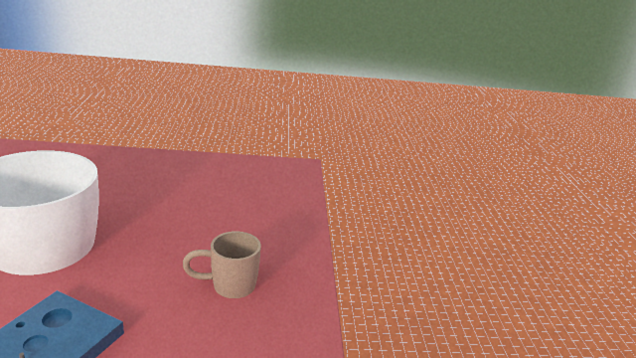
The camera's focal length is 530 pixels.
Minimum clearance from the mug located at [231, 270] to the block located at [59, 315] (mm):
117
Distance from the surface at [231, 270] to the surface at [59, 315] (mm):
234
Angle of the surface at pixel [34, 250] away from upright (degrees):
9
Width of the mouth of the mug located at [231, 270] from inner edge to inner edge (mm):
66
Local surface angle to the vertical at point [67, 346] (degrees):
90
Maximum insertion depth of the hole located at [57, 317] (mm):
9
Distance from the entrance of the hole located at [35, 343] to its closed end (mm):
5
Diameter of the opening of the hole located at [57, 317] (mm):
36
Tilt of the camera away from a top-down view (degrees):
62
